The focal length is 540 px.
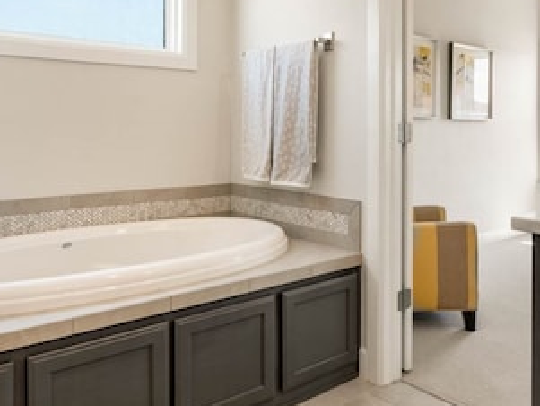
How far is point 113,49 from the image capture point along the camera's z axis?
9.57 ft

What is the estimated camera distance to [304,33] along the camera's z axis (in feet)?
9.04

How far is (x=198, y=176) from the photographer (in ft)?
10.8

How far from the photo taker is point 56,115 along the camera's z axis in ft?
9.23

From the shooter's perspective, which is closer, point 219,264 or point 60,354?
point 60,354

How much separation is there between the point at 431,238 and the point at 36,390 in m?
2.08

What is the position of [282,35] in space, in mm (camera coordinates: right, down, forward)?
(75, -931, 2902)

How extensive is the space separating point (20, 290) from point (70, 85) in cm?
134

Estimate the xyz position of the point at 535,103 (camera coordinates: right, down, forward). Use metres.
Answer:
(2.78, -1.04, 5.36)

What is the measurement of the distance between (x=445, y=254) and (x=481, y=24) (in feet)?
8.90

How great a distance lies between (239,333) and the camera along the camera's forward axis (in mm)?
2208

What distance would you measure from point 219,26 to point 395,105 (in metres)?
1.40

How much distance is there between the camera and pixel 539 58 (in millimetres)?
5303

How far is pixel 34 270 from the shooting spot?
2.64 metres

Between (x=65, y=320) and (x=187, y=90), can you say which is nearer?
(x=65, y=320)

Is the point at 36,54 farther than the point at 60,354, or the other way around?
the point at 36,54

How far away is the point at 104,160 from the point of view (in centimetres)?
298

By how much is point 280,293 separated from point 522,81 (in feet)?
13.6

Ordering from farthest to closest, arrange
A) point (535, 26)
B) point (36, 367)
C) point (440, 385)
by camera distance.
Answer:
point (535, 26) > point (440, 385) > point (36, 367)

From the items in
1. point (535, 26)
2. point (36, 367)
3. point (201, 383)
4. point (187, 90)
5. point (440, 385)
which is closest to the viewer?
point (36, 367)

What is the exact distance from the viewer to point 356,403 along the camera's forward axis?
2.43 m

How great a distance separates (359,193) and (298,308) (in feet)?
1.97

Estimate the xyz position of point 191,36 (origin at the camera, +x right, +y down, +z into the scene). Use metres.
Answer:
(-0.46, -0.99, 3.16)
